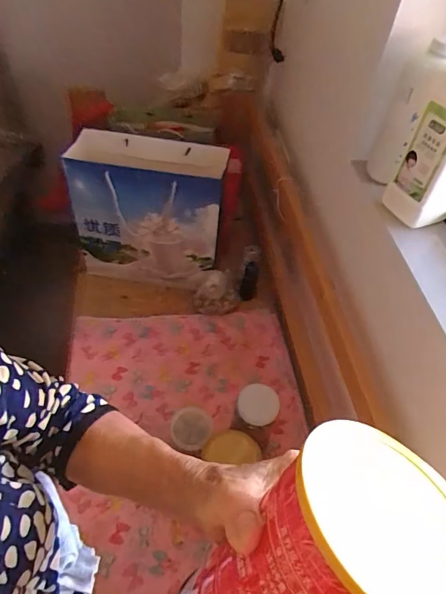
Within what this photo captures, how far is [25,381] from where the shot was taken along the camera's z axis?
346mm

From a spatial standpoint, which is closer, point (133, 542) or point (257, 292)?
point (133, 542)

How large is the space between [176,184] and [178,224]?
100mm

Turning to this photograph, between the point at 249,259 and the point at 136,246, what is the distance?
0.282 m

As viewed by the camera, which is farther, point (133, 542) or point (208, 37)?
point (208, 37)

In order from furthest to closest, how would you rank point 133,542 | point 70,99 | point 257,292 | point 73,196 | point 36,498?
point 70,99 > point 257,292 > point 73,196 > point 133,542 > point 36,498

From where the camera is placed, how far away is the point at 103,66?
1.475m

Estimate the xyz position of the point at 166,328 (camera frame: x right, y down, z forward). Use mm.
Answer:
(-135, 76, 1016)

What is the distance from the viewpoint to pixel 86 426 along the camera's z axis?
362mm

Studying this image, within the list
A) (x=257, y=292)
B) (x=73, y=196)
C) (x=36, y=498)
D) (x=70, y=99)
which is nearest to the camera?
(x=36, y=498)

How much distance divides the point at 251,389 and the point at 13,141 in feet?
3.256

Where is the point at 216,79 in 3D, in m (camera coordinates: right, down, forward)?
(-0.018, -0.596, 1.173)

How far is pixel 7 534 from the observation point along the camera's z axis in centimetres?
28.7

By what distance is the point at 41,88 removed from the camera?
46.60 inches

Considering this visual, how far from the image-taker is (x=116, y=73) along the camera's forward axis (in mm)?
1482

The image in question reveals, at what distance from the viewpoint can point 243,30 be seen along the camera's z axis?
3.779 feet

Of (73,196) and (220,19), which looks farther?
(220,19)

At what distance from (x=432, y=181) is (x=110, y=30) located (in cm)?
121.7

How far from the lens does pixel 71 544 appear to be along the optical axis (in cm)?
38.8

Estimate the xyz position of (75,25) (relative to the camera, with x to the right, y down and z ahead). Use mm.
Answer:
(-483, -889, 1403)

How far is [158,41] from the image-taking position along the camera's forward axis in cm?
131.7

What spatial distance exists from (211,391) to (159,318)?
22.8cm

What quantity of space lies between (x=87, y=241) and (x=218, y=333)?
389 millimetres
